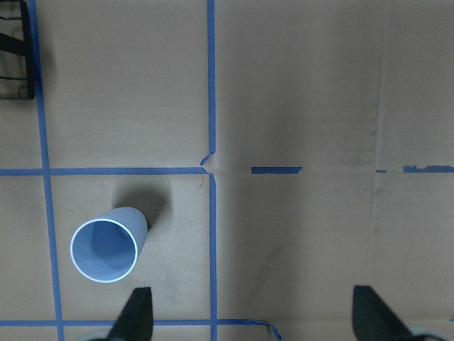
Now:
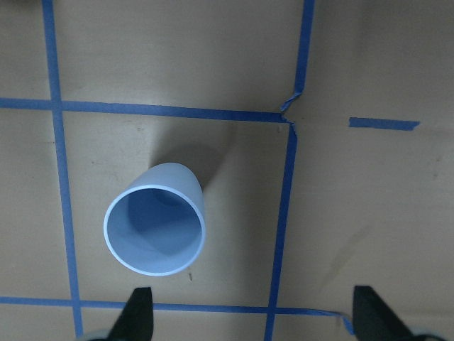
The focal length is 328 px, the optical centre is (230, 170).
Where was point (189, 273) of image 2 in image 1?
hidden
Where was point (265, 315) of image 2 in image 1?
[209, 326]
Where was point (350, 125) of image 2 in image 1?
[252, 172]
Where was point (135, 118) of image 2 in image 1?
[100, 177]
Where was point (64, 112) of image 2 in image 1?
[51, 176]
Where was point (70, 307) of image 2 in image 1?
[55, 327]
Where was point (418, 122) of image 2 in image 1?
[301, 167]
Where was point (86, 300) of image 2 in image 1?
[67, 320]
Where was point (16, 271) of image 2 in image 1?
[14, 298]
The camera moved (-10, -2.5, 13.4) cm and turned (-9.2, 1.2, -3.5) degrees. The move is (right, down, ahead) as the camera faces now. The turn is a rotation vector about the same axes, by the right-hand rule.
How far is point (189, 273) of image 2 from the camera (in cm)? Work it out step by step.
Match in image 1: hidden, so can't triangulate
Estimated depth ≈ 39.1 cm
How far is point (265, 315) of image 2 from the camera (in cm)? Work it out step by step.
Match in image 1: (209, 326)
Lens distortion: small
Without the rotation = (209, 326) rotated by (9.2, -1.2, 3.5) degrees = (196, 264)
Disparity in x = 196 − 265 = -69 px
Pixels from centre = 196 − 230 = -34 px
Depth = (focal length × move right − pixels from centre × move ahead) ÷ disparity = (328 × (-10) − (-34) × 13.4) ÷ (-69) = (-3280 − (-455.6)) ÷ (-69) = -2824.4 ÷ (-69) = 40.9 cm
